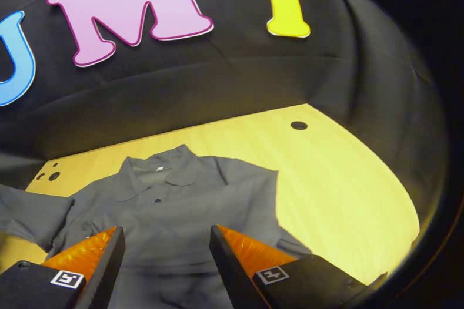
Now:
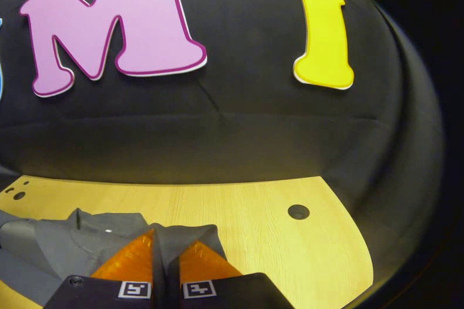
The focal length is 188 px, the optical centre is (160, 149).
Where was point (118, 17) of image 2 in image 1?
[148, 2]
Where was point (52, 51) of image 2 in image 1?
[92, 29]
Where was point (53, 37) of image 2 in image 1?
[93, 18]
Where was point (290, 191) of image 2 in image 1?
[288, 115]
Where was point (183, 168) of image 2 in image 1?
[205, 108]
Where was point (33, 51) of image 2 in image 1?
[71, 30]
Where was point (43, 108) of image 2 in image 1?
[81, 78]
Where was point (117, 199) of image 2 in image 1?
[157, 146]
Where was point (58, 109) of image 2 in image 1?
[99, 74]
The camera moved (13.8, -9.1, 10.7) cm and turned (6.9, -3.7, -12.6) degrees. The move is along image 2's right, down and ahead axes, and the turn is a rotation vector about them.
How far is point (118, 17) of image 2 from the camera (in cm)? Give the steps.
In image 1: (148, 2)
Lens distortion: too large to triangulate
Depth ~ 22.6 cm
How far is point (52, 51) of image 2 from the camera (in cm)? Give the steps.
In image 1: (92, 29)
Lens distortion: too large to triangulate
Depth ~ 26.6 cm
